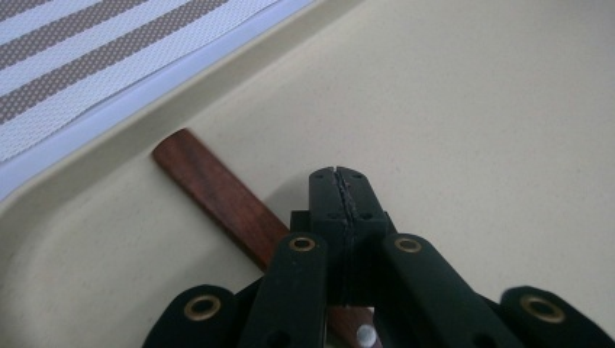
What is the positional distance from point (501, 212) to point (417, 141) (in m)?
0.043

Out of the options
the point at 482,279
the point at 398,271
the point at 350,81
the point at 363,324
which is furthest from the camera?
the point at 350,81

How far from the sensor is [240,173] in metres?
0.116

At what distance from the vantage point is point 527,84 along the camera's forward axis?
0.154 meters

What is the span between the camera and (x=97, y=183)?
10.6 centimetres

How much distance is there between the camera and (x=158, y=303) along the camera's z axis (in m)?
0.096

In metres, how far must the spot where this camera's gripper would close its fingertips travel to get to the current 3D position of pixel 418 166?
0.040

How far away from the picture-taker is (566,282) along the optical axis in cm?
11.8

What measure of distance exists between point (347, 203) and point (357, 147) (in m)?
0.049

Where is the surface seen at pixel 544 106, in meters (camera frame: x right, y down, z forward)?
(0.114, -0.033, 0.150)

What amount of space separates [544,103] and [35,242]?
0.213 metres

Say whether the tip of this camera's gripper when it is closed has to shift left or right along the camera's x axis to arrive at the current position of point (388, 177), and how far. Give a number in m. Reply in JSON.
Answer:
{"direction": "right", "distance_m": 0.022}

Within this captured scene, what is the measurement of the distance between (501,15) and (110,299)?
0.728 ft

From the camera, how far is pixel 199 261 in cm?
10.3

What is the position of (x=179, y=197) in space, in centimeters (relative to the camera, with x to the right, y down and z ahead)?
(-4.5, 0.8, 10.9)

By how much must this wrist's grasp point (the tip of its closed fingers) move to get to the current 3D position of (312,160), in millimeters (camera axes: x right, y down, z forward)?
(-8, -13, 8)

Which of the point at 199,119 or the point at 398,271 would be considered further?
the point at 199,119

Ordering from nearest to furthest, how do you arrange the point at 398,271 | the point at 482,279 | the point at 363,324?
the point at 398,271 < the point at 363,324 < the point at 482,279

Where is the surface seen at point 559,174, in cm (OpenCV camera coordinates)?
(11.0, 0.0, 13.6)

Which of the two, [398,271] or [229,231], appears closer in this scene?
[398,271]

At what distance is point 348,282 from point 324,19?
0.120 metres

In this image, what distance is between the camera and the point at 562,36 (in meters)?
0.172

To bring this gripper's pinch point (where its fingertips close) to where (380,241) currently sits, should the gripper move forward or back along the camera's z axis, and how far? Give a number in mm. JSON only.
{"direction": "back", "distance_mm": 40}

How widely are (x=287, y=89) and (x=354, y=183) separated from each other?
61 mm

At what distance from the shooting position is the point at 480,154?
0.441ft

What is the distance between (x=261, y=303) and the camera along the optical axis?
5.3 centimetres
